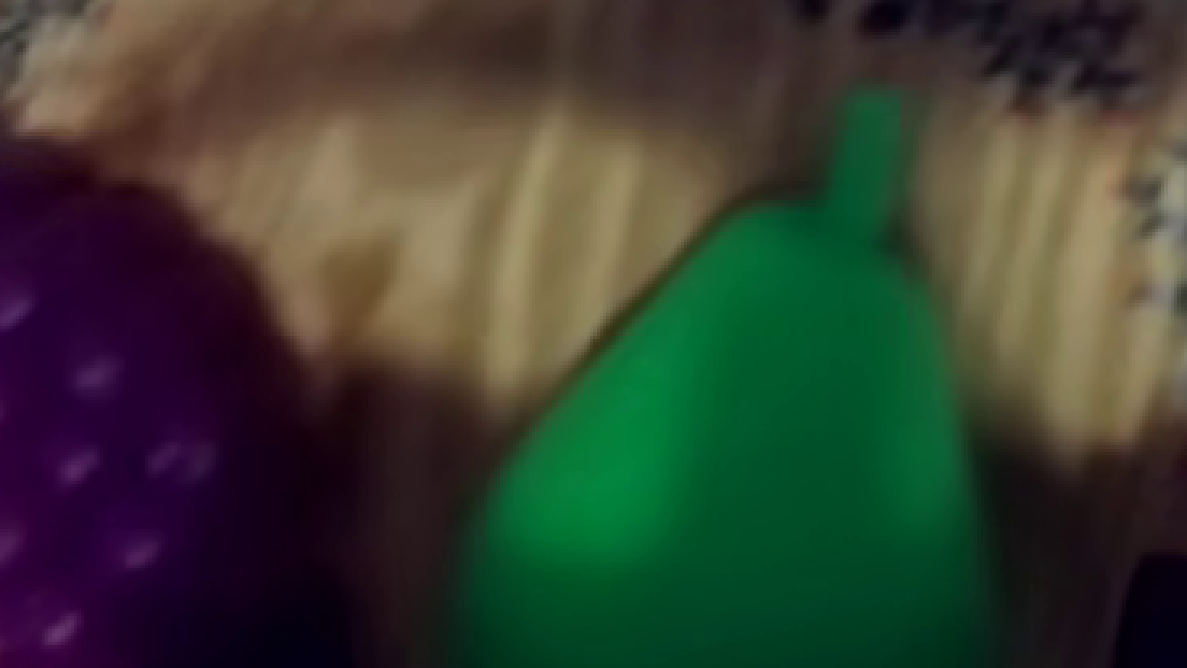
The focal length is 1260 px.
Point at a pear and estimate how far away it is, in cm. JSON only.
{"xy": [727, 559], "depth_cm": 12.4}
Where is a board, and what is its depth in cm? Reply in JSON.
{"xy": [627, 69], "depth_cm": 16.6}
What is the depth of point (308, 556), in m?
0.172
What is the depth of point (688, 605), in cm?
12.4
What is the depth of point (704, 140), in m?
0.166
